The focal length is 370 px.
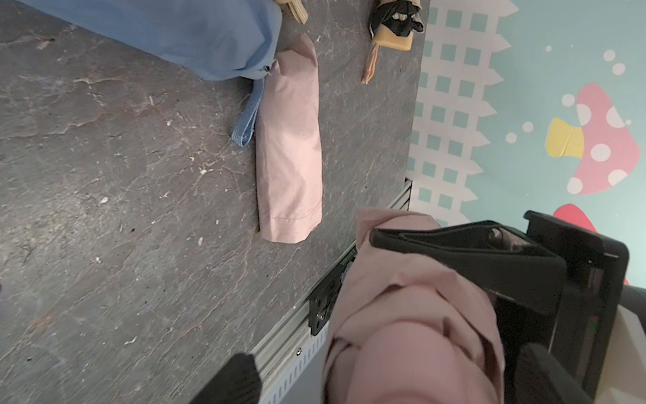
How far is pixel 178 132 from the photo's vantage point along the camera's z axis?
26.9 centimetres

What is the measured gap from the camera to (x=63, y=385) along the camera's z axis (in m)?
0.26

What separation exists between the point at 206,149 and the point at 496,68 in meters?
0.58

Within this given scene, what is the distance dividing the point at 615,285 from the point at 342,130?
1.200ft

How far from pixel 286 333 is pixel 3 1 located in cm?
40.3

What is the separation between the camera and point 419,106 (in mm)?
760

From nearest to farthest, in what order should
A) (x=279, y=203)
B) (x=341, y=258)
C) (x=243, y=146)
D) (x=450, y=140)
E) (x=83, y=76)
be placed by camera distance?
(x=83, y=76) → (x=243, y=146) → (x=279, y=203) → (x=341, y=258) → (x=450, y=140)

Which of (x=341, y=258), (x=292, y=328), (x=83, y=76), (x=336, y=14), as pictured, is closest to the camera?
(x=83, y=76)

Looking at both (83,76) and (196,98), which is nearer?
(83,76)

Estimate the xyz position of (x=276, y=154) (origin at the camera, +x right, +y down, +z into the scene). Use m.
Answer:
(-0.036, -0.039, 0.318)

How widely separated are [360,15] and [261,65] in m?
0.24

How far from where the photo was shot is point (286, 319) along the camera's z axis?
48.6 cm

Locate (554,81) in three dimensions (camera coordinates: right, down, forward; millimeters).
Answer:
(422, -205, 605)

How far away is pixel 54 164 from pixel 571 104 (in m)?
0.72

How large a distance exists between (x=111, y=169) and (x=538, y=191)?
710 mm

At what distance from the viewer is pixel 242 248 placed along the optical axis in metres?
0.37

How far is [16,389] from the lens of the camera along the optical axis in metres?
0.24

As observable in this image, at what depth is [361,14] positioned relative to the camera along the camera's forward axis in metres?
0.44

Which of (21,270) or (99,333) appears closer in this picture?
(21,270)

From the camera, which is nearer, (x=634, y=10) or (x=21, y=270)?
(x=21, y=270)

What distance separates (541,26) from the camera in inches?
23.11

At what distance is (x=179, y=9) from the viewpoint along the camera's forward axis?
0.19m

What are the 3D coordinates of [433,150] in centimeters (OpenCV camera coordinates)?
(24.3, -10.6, 77.6)
